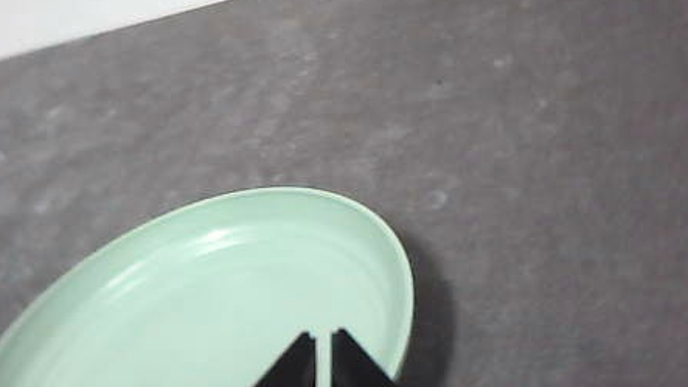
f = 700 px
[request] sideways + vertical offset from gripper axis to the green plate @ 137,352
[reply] Left: 8.6 cm, down: 11.9 cm
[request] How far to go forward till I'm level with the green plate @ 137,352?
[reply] 17.4 cm
